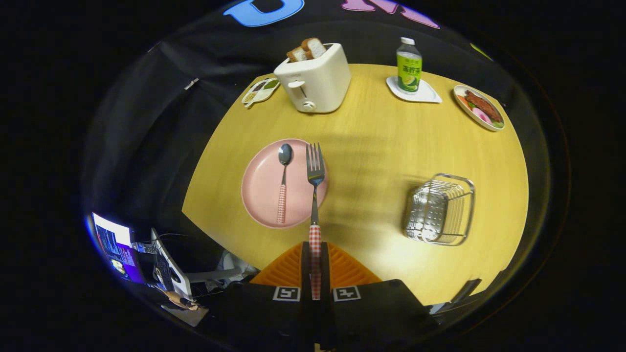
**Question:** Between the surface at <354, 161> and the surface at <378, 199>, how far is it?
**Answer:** Around 0.100 meters.

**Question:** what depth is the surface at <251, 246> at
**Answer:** 0.329 meters from the camera.

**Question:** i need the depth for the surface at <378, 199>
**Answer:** About 0.274 meters.

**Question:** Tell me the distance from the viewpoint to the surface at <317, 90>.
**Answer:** Around 0.289 meters.

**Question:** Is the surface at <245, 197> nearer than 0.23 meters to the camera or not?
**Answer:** Nope

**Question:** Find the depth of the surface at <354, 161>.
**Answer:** I'd estimate 0.313 meters.

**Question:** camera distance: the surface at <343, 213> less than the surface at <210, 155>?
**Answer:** Yep

